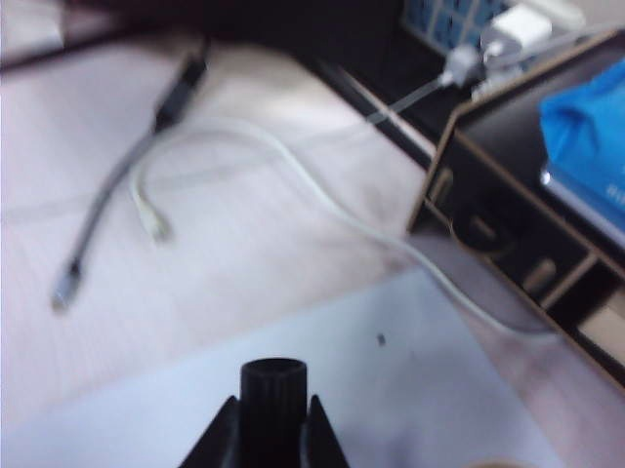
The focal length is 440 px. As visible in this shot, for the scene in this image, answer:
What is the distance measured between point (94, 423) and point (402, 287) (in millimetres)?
219

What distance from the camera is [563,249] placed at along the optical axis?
9.73 inches

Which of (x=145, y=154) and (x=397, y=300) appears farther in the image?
(x=145, y=154)

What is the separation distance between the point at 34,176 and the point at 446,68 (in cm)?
40.3

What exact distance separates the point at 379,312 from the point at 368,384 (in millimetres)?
53

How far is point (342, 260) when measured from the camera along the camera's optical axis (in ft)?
1.119

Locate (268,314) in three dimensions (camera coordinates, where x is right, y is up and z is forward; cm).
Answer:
(-3.5, -5.7, 31.1)

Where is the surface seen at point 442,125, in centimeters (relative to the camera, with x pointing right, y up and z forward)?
(12.1, 10.4, 43.2)

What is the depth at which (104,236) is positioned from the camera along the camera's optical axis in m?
0.337

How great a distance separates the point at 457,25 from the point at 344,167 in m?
0.219

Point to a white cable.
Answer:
[318,190]

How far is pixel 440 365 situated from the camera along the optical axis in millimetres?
299

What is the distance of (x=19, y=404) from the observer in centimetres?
26.4

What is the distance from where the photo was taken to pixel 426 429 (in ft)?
0.901

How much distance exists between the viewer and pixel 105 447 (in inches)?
10.05

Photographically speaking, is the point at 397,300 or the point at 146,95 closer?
the point at 397,300

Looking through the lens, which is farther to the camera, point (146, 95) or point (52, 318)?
point (146, 95)

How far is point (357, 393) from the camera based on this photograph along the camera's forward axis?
28.4 cm
